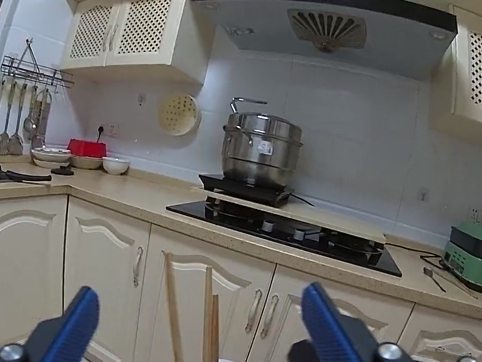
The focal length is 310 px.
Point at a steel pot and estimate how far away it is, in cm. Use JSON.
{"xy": [261, 147], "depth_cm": 99.3}
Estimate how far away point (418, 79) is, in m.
0.995
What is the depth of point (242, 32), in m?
1.154
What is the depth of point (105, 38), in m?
1.311
